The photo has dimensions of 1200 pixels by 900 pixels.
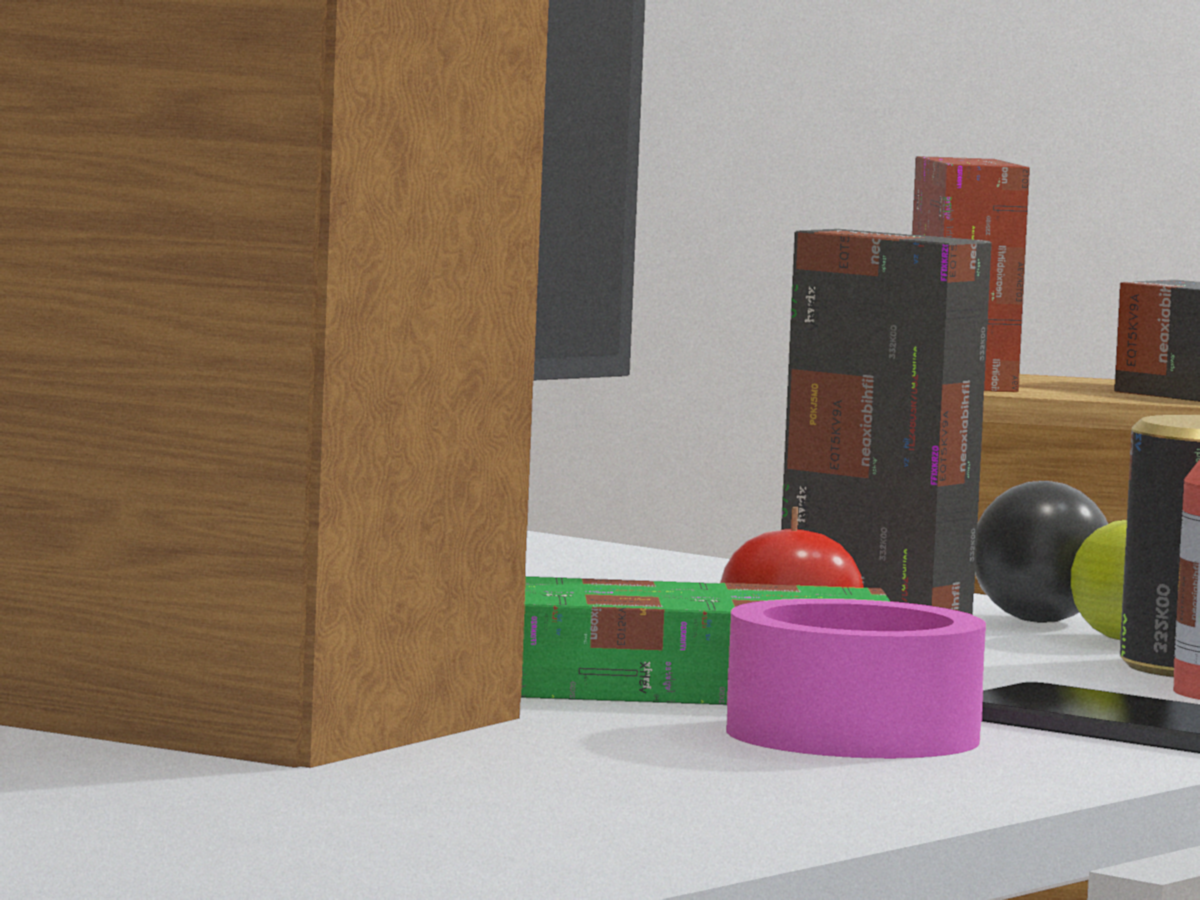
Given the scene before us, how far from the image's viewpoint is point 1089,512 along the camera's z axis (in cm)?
222.4

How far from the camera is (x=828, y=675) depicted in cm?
184.7

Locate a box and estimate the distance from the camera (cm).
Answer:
(889, 406), 212.9 cm

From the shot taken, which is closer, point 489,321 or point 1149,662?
point 489,321

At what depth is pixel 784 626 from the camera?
1.86 m

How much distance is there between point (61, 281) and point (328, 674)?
18.3 centimetres

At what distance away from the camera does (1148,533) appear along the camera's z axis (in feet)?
6.86

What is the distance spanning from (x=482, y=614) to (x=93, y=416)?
0.583 ft

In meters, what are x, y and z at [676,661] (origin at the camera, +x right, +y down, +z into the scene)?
(0.031, 0.087, 1.960)

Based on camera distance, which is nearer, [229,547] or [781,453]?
[229,547]

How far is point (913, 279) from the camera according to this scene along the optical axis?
2.12m

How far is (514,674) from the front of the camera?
74.88 inches

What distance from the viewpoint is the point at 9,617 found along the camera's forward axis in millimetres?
1837

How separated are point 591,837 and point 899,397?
50.7 centimetres

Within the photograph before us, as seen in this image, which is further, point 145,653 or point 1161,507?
point 1161,507

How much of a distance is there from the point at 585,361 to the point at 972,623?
1.860ft

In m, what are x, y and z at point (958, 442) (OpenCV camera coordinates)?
(0.160, -0.003, 2.127)

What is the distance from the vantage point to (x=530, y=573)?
7.694 ft
